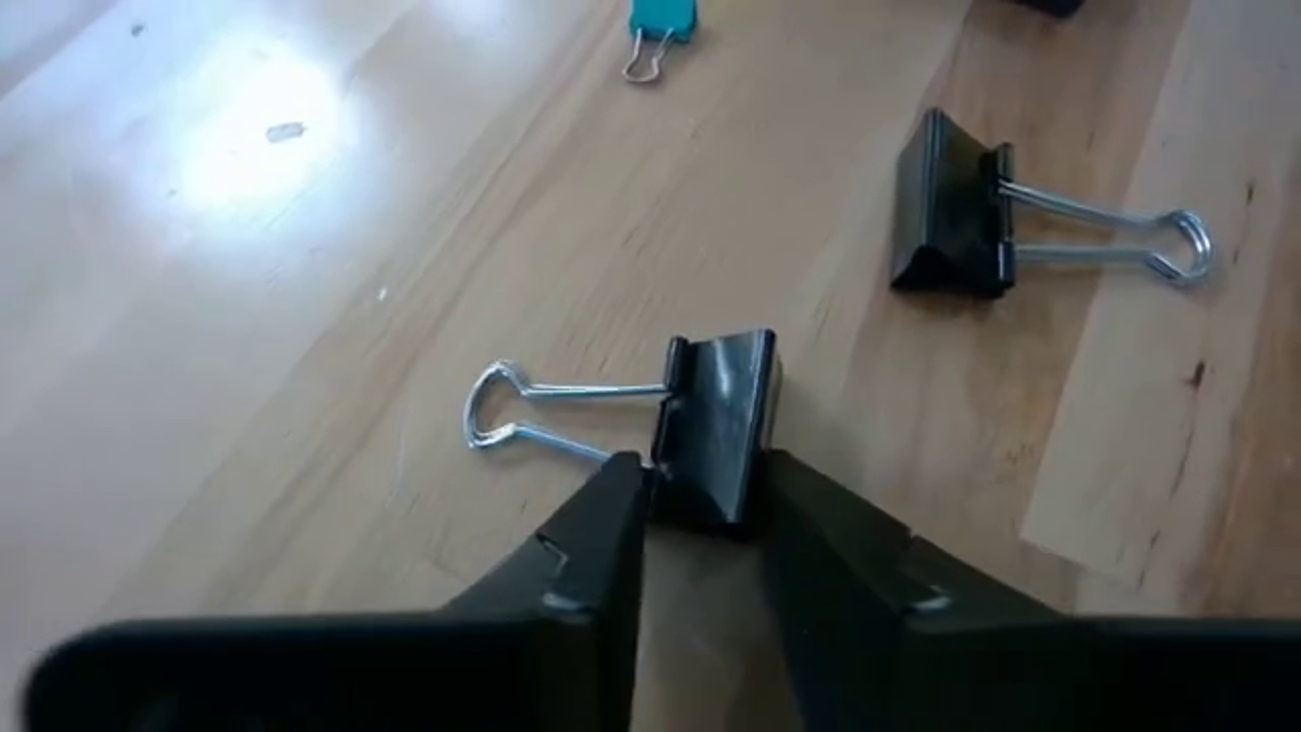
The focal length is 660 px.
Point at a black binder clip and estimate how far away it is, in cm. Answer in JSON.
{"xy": [960, 255], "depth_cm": 11.9}
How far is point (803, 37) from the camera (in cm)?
15.8
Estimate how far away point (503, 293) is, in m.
0.14
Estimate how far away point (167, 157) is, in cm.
17.0
